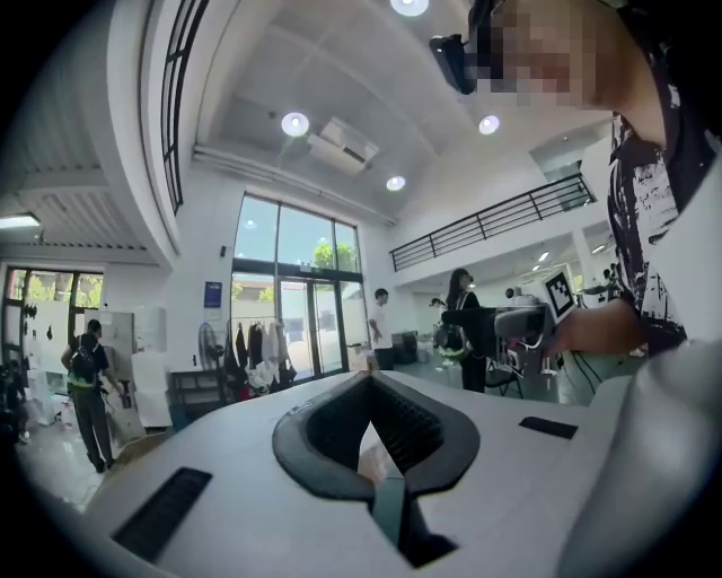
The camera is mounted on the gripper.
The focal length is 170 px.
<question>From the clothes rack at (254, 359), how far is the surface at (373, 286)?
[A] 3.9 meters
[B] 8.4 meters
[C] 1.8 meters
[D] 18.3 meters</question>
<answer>[A]</answer>
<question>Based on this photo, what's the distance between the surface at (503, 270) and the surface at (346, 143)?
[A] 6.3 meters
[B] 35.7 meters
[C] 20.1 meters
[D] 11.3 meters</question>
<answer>[A]</answer>
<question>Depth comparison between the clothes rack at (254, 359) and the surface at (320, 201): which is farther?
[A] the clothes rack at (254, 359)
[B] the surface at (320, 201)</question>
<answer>[B]</answer>
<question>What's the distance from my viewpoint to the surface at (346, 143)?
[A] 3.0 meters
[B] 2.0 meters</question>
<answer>[A]</answer>
